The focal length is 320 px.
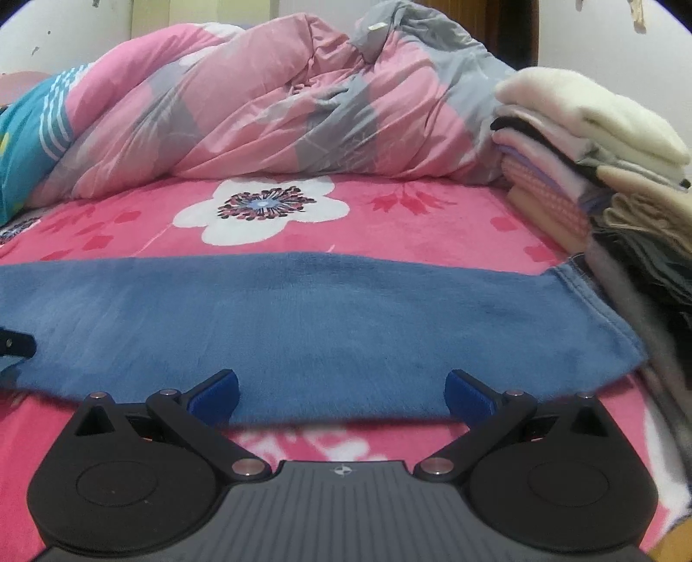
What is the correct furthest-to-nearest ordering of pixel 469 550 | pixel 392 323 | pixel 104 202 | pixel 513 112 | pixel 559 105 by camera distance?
pixel 104 202 → pixel 513 112 → pixel 559 105 → pixel 392 323 → pixel 469 550

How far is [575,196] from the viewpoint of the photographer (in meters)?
0.271

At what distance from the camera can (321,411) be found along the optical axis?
142mm

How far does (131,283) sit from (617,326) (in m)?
0.373

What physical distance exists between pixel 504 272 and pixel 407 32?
2.042 feet

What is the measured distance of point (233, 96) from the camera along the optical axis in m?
0.479

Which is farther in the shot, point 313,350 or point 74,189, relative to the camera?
point 74,189

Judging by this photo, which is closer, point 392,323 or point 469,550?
point 469,550

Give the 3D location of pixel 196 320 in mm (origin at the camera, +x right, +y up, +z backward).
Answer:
(-96, -16, -196)

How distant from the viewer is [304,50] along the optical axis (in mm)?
527

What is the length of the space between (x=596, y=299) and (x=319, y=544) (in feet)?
0.863

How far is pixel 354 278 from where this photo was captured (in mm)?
232

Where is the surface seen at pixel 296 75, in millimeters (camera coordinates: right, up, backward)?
(-95, 455, -549)

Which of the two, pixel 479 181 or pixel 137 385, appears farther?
pixel 479 181

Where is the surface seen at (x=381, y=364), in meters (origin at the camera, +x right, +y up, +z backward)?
(0.020, -0.036, -0.169)

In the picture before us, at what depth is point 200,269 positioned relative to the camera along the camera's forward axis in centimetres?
24.0

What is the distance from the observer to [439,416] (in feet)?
0.467

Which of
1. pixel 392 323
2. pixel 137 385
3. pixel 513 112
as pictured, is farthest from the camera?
pixel 513 112

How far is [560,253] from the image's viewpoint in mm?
334

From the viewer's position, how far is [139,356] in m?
0.166

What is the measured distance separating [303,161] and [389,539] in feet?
1.697

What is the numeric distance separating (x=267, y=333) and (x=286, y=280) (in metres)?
0.055

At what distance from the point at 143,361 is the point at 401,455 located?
0.151 metres
